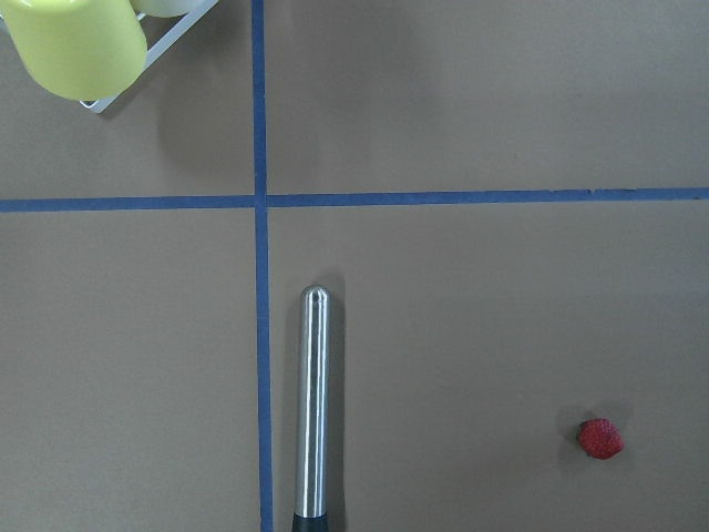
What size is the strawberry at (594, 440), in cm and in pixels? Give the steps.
Physical size ≈ 3.0 cm
Opposite edges: (581, 447), (617, 429)
Size in pixels = √((617 - 581)² + (447 - 429)²) = 40 px
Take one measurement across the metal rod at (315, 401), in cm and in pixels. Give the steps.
Physical size ≈ 2.1 cm
Opposite edges: (299, 401), (327, 402)
Size in pixels = √((327 - 299)² + (402 - 401)²) = 28 px
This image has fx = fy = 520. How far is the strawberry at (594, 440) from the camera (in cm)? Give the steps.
Distance from the camera = focal length · physical size / size in pixels = 520 · 3.0 / 40 = 39.0 cm
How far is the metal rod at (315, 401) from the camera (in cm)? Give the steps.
Distance from the camera = focal length · physical size / size in pixels = 520 · 2.1 / 28 = 39.0 cm
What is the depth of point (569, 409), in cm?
41.3
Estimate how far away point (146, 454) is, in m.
0.405
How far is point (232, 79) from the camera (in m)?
0.409
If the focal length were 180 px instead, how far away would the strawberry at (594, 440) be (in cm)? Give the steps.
Distance from the camera = focal length · physical size / size in pixels = 180 · 3.0 / 40 = 13.5 cm
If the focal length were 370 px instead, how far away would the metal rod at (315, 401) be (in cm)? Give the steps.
Distance from the camera = focal length · physical size / size in pixels = 370 · 2.1 / 28 = 27.8 cm
